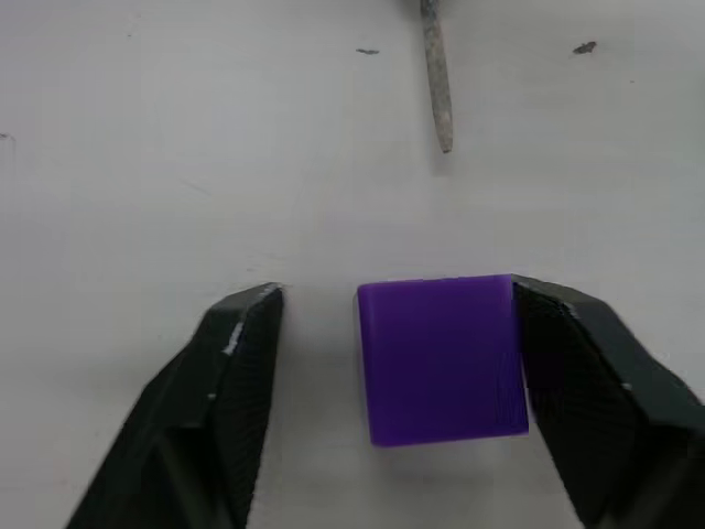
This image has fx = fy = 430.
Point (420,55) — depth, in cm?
11.6 centimetres
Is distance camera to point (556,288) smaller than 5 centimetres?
nope
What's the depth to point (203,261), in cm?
10.2 centimetres
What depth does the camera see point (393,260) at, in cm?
10.5 centimetres
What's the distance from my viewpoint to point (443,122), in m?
0.112 metres
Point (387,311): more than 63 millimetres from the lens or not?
yep
